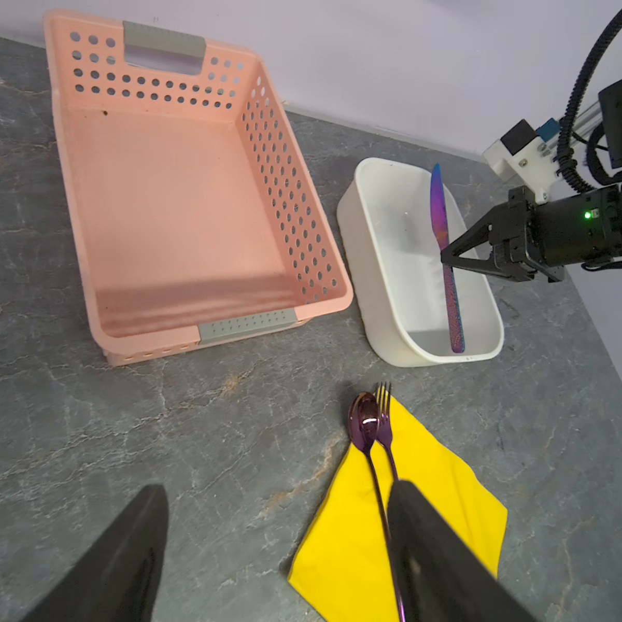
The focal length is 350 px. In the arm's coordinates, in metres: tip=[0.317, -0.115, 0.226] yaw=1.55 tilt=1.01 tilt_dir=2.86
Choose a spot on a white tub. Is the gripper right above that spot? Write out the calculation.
White tub: at (376, 301)
Spot straight below the gripper: (160, 507)
Error right in the picture ≈ 0.192 m
Error up in the picture ≈ 0.181 m
Picture right, in the arm's axes = (cos(yaw), sin(yaw)) = (cos(1.55), sin(1.55)) = (0.021, 1.000)
Picture up, in the arm's axes = (-sin(yaw), cos(yaw)) = (-1.000, 0.021)
Move = error right · picture right + error up · picture up = 0.192 · (0.021, 1.000) + 0.181 · (-1.000, 0.021) = (-0.177, 0.196) m
Target = tip + move = (0.317, -0.115) + (-0.177, 0.196) = (0.140, 0.081) m
Distance to move = √((-0.177)² + 0.196²) = 0.264 m
Lined up (within 0.02 m)? 0.264 ≥ 0.02, so no
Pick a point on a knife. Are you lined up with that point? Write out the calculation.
Knife: at (437, 205)
Spot straight below the gripper: (160, 507)
Error right in the picture ≈ 0.267 m
Error up in the picture ≈ 0.296 m
Picture right, in the arm's axes = (cos(yaw), sin(yaw)) = (cos(1.55), sin(1.55)) = (0.021, 1.000)
Picture up, in the arm's axes = (-sin(yaw), cos(yaw)) = (-1.000, 0.021)
Move = error right · picture right + error up · picture up = 0.267 · (0.021, 1.000) + 0.296 · (-1.000, 0.021) = (-0.290, 0.273) m
Target = tip + move = (0.317, -0.115) + (-0.290, 0.273) = (0.027, 0.158) m
Distance to move = √((-0.290)² + 0.273²) = 0.398 m
Lined up (within 0.02 m)? 0.398 ≥ 0.02, so no
